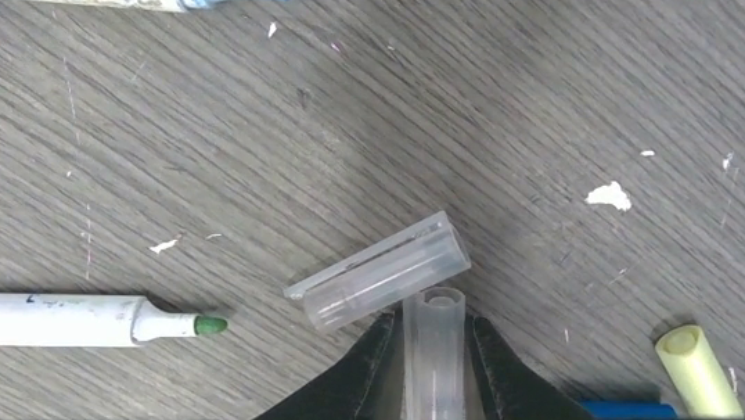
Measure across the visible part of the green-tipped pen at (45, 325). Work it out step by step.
True span ~ 1.3 cm
Edge pixels: (45, 294), (45, 345)
Apparent span = 345 - 294 = 51 px
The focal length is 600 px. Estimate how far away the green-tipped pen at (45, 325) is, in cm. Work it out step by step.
Distance = focal length * true span / apparent span = 600 * 1.3 / 51 = 15.3 cm
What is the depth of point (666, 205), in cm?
14.0
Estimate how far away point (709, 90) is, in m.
0.130
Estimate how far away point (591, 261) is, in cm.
14.5
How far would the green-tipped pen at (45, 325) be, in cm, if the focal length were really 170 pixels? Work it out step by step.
Distance = focal length * true span / apparent span = 170 * 1.3 / 51 = 4.3 cm
